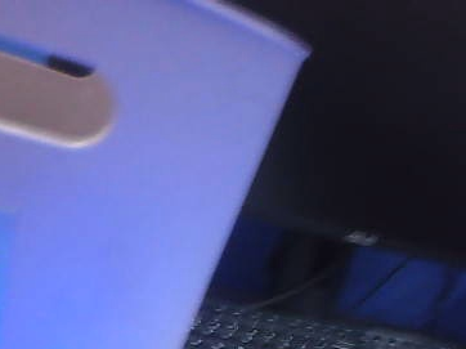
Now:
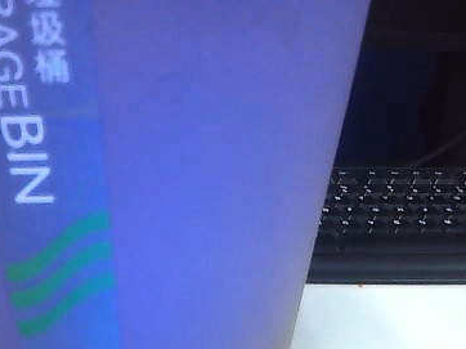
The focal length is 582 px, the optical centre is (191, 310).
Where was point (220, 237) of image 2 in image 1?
out of view
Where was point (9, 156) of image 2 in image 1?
out of view
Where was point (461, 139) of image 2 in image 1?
[298, 288]
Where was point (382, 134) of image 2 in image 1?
[238, 267]
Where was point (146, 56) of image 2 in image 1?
[36, 347]
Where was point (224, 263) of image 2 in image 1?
out of view
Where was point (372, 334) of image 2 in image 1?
out of view
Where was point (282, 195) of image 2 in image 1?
out of view
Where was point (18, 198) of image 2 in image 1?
out of view
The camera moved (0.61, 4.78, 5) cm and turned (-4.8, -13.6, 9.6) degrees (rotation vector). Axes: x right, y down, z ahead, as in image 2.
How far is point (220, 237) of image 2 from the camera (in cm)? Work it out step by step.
Same point in image 1: out of view, so can't triangulate
Depth by eye ≈ 14.2 cm
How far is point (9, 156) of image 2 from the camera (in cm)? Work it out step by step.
Same point in image 1: out of view, so can't triangulate
Depth by eye ≈ 12.0 cm
